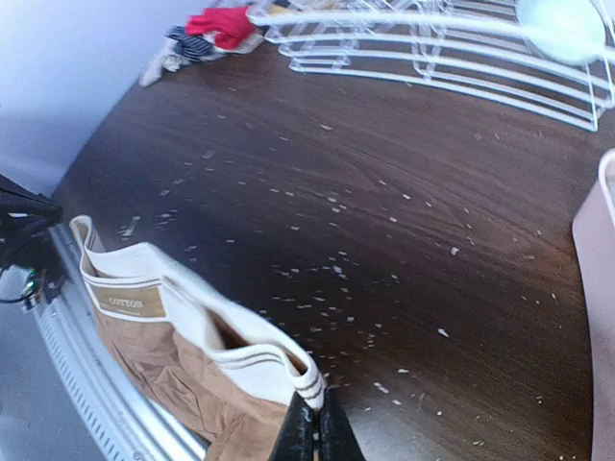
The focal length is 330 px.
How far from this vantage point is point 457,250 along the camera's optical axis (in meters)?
0.25

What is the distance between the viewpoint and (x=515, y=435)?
0.18m

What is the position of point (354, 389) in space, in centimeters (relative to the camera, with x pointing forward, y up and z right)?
(23.7, -12.8, 3.4)

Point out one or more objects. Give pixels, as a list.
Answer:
- tan label reading COTTON (124,301)

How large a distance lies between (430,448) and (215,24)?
1.888ft

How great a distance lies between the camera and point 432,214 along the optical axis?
0.899ft

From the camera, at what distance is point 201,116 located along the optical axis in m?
0.45

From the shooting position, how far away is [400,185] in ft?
0.97

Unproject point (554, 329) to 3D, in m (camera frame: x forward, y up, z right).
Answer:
(0.199, -0.080, 0.192)

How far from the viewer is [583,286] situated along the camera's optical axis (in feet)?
0.66

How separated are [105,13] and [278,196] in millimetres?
604

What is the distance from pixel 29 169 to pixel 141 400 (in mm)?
556

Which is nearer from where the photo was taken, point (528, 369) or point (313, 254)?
point (528, 369)

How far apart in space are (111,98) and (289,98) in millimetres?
479

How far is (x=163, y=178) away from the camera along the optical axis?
1.369 feet

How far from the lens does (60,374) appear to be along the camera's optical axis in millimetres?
343

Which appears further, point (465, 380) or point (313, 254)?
point (313, 254)

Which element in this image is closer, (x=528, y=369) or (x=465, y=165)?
(x=528, y=369)
